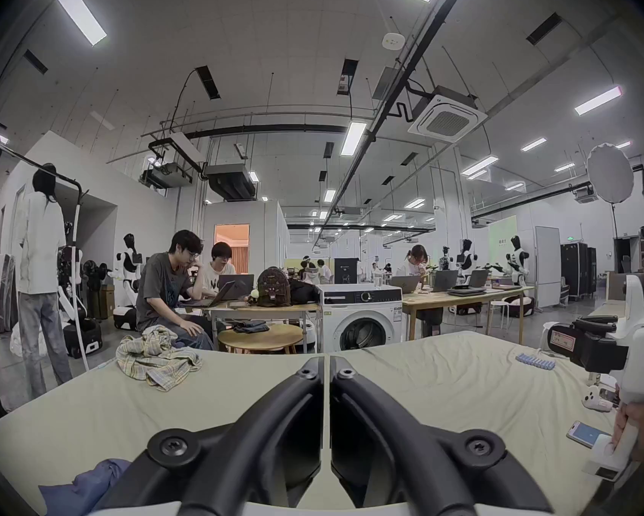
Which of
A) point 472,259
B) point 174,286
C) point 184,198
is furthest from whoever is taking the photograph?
point 184,198

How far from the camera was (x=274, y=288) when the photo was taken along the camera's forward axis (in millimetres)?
1451

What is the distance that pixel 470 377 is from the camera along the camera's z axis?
1.929ft

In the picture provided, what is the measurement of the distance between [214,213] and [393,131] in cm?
612.6

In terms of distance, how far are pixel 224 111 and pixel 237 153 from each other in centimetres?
235.1

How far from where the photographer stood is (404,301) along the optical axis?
1.499m

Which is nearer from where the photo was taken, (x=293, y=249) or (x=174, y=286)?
(x=174, y=286)

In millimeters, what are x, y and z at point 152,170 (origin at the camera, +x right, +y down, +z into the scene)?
(-4306, -2254, 4101)

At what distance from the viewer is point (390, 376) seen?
708mm

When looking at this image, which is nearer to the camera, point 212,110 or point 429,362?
point 429,362

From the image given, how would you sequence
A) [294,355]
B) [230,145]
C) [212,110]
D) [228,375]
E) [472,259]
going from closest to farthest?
[228,375] → [294,355] → [472,259] → [212,110] → [230,145]

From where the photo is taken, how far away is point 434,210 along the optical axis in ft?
22.029

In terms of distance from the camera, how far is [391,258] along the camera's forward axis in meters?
8.519

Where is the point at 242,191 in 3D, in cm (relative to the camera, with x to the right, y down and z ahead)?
(-224.8, -187.8, 569.4)

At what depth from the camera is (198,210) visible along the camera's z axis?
565.2 cm

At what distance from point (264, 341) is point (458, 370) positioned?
137.5cm

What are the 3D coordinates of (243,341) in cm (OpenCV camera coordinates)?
(-61.7, 65.3, 154.6)

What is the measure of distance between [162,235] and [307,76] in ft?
17.598

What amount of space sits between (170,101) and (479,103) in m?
7.884

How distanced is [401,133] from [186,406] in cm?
762.3

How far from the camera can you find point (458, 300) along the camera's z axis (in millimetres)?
1481

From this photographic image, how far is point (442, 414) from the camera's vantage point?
0.432 m
